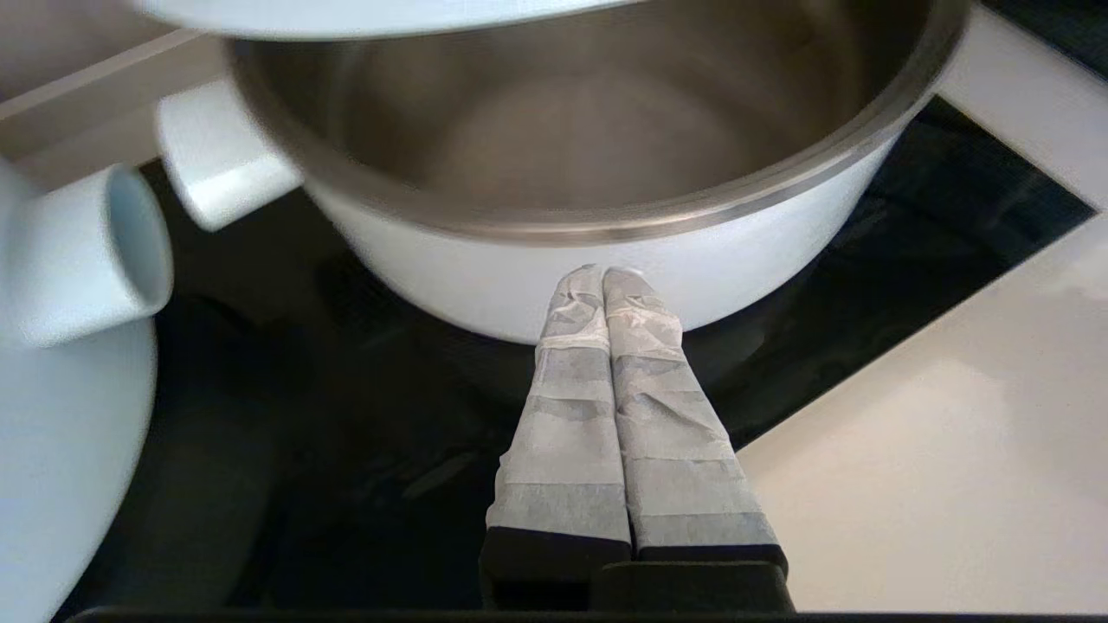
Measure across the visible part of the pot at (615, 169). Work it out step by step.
True size ≈ 27.5 cm
Opposite edges: (188, 208), (891, 144)
Size in pixels = √((891 - 188)² + (208 - 144)²) = 706 px
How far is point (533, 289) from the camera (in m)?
0.23
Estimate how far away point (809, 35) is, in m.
0.32
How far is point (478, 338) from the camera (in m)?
0.29
